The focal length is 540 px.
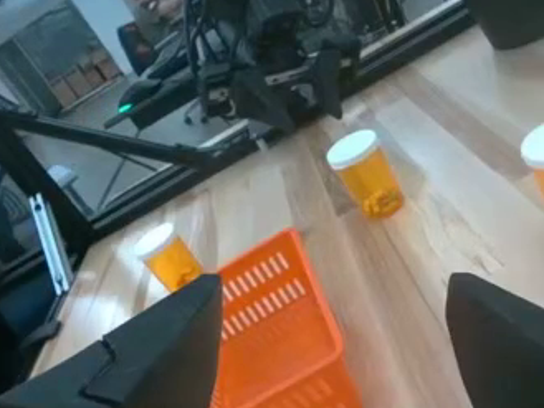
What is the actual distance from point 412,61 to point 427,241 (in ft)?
1.28

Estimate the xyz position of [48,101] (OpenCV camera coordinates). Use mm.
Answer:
(-1567, -723, 3790)

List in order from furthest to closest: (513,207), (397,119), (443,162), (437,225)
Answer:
(397,119) → (443,162) → (437,225) → (513,207)

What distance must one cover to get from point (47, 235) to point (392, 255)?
51.0 centimetres

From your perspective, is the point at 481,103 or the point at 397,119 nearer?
the point at 481,103

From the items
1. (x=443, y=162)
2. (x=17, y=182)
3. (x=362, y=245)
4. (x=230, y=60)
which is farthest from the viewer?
(x=17, y=182)

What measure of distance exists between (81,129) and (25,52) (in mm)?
3382

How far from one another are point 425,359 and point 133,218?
55.4 centimetres

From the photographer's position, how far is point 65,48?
3.73 metres

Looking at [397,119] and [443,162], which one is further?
[397,119]

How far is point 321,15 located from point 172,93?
2.213 ft

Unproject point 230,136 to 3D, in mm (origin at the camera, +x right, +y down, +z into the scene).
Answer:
(-58, -97, 767)

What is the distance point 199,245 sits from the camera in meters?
0.60

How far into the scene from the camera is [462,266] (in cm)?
35.6

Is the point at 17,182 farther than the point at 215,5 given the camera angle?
Yes

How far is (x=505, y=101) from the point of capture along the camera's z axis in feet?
1.64

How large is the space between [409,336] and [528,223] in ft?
0.37

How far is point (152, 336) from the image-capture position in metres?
0.08

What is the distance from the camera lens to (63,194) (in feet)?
2.50

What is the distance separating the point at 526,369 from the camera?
0.08 metres

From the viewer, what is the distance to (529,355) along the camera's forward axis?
0.246 ft

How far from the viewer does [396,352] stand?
327 millimetres

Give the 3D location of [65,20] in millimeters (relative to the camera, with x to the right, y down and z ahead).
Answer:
(-1413, -1260, 3680)
